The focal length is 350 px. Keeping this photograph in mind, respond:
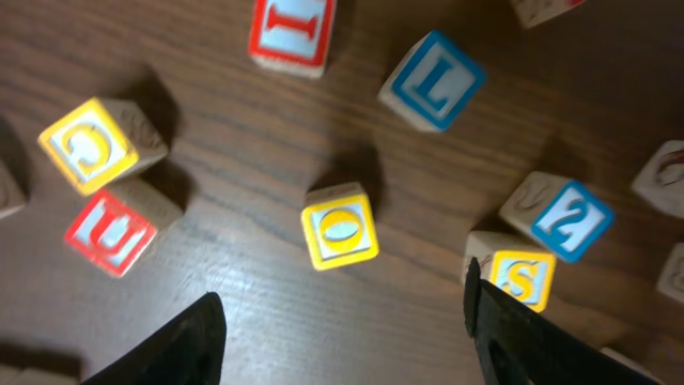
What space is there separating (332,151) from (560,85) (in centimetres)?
12.0

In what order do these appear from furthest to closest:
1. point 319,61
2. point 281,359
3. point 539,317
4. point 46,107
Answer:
point 281,359
point 46,107
point 319,61
point 539,317

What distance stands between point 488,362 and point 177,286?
0.160 meters

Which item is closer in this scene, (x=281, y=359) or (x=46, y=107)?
(x=46, y=107)

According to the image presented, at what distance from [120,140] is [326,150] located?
0.294 feet

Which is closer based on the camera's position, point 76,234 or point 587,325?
point 76,234

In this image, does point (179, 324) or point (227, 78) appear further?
point (227, 78)

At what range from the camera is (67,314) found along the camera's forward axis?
187mm

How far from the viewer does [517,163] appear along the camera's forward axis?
0.593 ft

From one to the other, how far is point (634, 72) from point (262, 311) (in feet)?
0.757

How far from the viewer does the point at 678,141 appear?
6.80 inches

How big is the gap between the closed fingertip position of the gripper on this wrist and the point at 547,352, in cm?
5.0

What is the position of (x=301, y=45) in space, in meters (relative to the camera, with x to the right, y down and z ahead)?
(-0.014, -0.057, 0.136)

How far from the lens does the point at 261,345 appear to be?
0.642 feet

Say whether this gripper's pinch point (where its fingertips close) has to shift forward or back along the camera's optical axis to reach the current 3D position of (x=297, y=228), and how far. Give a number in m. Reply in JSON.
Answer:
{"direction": "forward", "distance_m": 0.087}

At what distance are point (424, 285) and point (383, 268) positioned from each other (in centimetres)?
2.6

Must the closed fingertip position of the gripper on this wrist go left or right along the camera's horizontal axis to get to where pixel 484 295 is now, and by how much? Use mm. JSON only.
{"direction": "right", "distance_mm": 37}

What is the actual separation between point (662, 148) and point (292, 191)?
7.54 inches

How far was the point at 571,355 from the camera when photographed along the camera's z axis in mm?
60

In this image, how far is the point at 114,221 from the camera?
5.75 inches

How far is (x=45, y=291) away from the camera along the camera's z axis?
0.601ft

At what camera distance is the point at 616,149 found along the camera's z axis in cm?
18.2

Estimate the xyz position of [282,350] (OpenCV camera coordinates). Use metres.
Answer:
(-0.032, 0.091, 0.197)

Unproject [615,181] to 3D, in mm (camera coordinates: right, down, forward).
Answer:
(149, -5, 185)

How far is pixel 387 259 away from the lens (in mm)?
188

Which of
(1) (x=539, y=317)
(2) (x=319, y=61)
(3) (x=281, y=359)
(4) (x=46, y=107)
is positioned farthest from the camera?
(3) (x=281, y=359)

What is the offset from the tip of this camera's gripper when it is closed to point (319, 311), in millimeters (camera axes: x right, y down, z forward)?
(-11, 32, 98)
